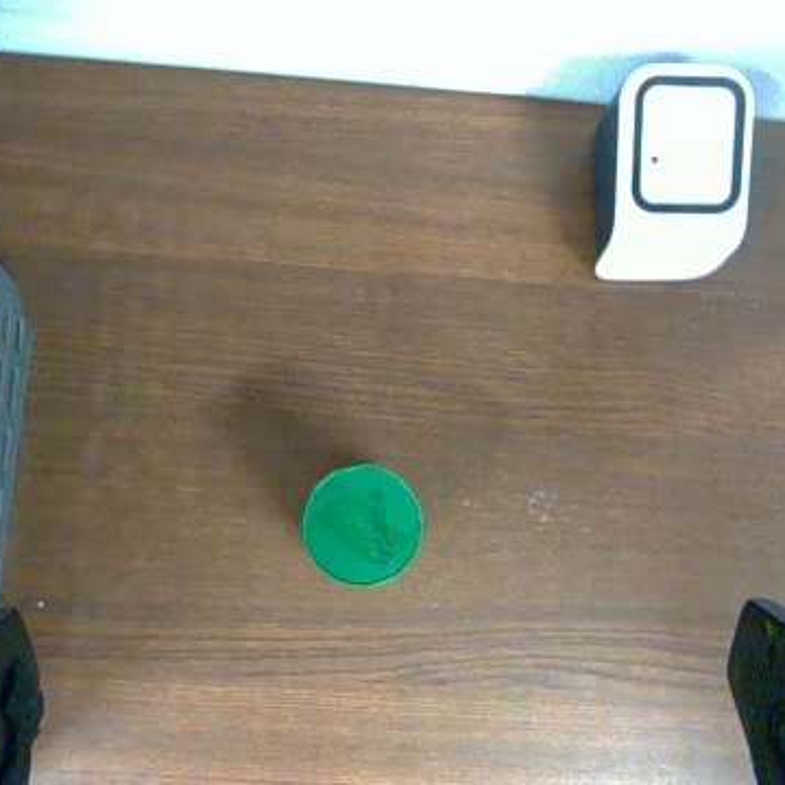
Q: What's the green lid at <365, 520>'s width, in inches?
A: 2.5 in.
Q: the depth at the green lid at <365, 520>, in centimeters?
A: 38.4 cm.
